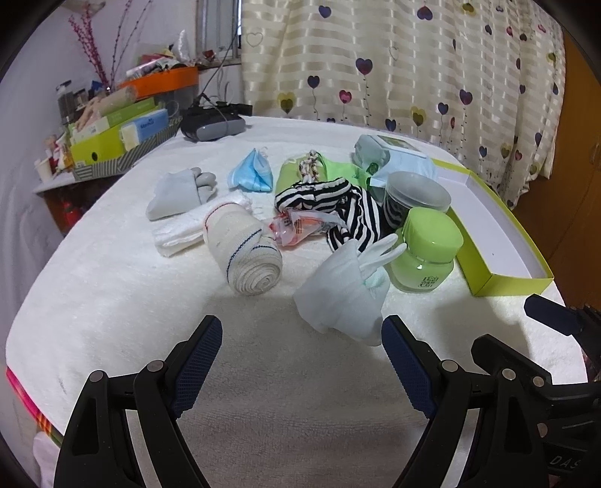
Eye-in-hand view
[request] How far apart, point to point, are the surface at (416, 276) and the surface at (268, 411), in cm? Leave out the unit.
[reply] 14.4
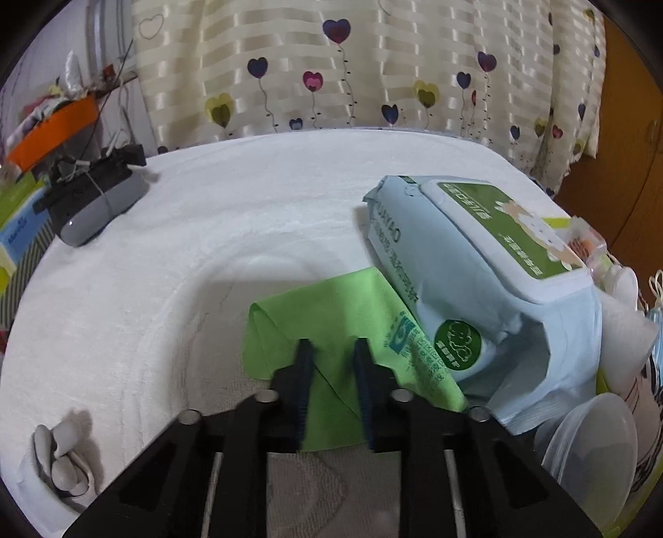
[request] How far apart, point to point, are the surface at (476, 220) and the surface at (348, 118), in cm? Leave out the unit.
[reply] 55.1
